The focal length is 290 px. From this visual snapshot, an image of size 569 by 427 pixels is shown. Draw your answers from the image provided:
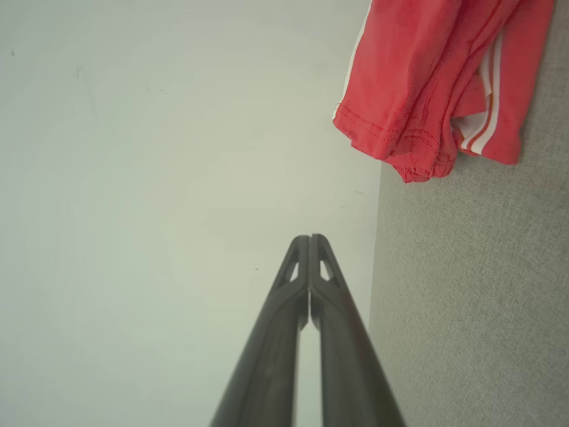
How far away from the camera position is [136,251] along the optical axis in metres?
0.707

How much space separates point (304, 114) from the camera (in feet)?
1.886

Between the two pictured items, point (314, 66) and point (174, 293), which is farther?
point (174, 293)

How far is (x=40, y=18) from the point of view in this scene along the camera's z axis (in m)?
0.590

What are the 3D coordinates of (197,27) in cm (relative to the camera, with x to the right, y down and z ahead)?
(-15.0, -32.5, 55.4)

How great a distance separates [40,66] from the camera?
1.996 feet

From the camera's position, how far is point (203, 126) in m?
0.605

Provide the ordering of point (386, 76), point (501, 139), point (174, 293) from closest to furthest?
point (501, 139)
point (386, 76)
point (174, 293)

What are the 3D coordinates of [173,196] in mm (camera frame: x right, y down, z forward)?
(-234, -34, 659)

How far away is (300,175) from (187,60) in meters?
0.290

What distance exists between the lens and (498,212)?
0.177m

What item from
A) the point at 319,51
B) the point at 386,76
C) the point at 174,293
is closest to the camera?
the point at 386,76

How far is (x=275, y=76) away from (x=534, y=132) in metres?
0.484

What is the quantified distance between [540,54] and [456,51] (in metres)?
0.043

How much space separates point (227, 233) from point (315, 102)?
1.091ft

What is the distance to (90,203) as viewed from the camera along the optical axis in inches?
26.70

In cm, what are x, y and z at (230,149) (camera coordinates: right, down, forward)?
(-10.7, -12.6, 61.3)

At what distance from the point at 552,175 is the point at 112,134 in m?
0.707

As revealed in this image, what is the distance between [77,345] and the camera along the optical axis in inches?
29.04

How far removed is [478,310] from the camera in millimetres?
192

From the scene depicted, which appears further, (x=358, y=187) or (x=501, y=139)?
(x=358, y=187)

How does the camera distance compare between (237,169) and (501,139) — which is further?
(237,169)

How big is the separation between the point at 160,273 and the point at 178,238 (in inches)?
4.14
